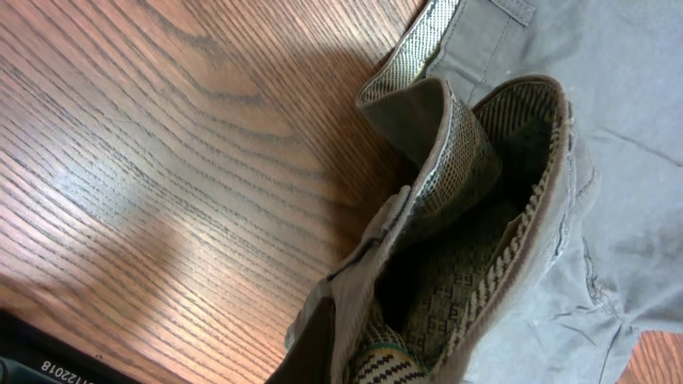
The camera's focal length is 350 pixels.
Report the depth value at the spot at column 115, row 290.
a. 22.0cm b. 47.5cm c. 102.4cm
a
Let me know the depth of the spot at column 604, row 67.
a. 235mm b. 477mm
a
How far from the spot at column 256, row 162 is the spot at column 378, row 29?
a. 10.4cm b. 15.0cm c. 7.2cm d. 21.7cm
a
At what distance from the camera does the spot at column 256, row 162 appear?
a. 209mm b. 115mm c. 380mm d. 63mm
a
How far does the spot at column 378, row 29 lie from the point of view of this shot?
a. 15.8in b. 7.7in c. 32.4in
b
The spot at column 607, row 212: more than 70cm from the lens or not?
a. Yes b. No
b
